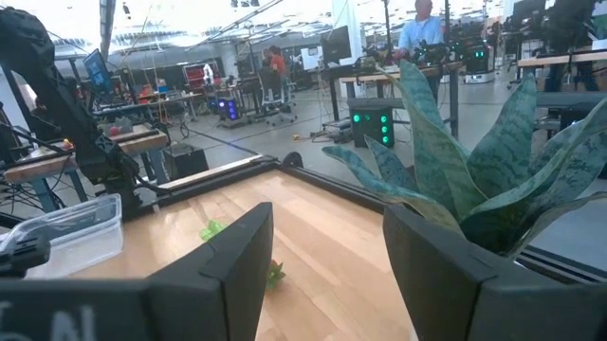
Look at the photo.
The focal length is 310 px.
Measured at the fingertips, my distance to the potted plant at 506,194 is 11.6 cm.
